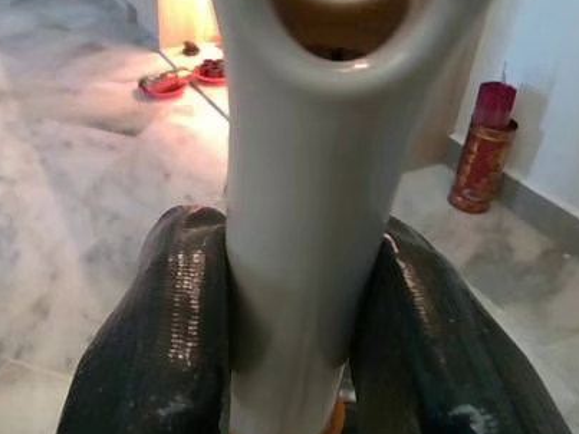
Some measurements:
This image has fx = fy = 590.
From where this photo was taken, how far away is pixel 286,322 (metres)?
0.078 metres.
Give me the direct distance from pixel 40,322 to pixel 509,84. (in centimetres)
112.1 centimetres.
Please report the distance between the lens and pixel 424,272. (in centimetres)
7.7 centimetres.
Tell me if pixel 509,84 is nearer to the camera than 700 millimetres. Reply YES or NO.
NO.
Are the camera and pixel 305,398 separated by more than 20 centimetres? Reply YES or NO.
NO.
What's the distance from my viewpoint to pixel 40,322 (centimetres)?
103.1 centimetres.
